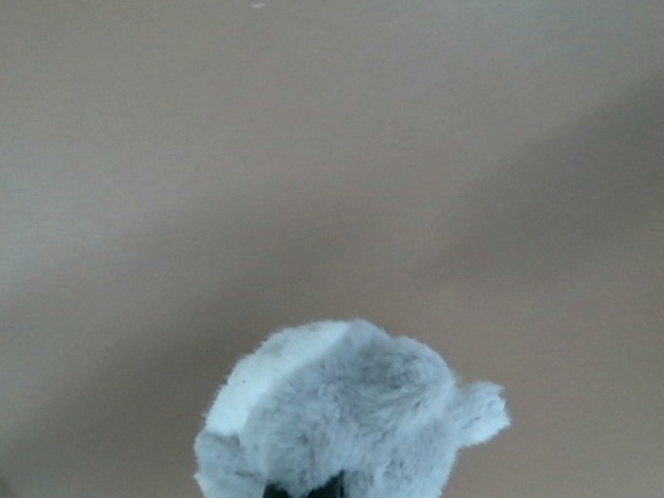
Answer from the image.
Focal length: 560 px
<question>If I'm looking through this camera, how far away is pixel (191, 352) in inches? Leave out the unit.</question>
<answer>15.6</answer>
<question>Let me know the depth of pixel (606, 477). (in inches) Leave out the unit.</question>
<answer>15.9</answer>
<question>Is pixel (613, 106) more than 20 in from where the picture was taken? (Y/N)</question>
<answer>N.</answer>
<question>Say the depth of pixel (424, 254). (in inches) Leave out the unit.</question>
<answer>14.5</answer>
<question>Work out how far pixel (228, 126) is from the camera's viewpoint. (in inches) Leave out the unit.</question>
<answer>14.0</answer>
